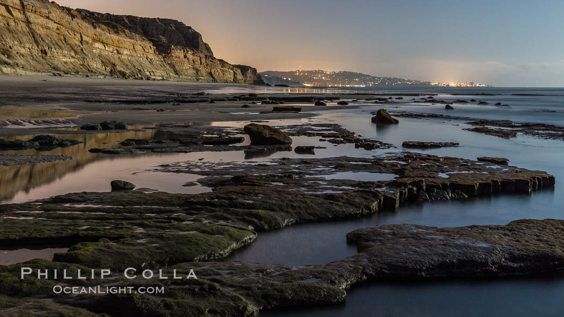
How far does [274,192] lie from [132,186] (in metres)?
2.52

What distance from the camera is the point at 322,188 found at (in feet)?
23.3

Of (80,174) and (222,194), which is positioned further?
(80,174)

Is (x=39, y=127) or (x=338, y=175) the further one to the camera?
(x=39, y=127)

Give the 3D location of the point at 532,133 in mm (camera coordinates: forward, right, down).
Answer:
(18156, 11145, -1099)

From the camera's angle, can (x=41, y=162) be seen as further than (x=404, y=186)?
Yes

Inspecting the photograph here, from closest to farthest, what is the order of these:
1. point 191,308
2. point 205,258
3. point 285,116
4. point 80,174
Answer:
1. point 191,308
2. point 205,258
3. point 80,174
4. point 285,116

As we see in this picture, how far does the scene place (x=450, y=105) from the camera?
38938mm

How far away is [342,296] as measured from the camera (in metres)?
3.69

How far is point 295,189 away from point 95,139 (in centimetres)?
858

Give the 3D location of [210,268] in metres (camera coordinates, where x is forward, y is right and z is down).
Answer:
(3.92, -0.69, 1.06)

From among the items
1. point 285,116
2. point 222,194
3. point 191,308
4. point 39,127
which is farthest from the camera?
point 285,116

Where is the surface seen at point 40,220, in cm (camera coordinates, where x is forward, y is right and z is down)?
(498, -295, 76)

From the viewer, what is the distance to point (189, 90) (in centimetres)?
6241

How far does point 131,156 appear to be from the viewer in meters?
10.0

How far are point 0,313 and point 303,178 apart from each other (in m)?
5.48

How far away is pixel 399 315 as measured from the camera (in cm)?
353

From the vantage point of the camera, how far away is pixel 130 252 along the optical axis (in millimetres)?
4074

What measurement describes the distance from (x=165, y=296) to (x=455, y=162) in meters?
8.22

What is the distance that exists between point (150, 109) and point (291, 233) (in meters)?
22.4

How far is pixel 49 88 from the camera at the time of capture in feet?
119

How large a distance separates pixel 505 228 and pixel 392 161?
16.1 ft

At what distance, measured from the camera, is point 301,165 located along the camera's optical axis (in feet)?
30.0
